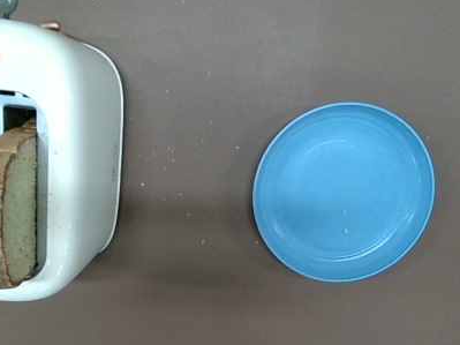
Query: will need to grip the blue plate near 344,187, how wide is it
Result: I'd estimate 19.7 centimeters.
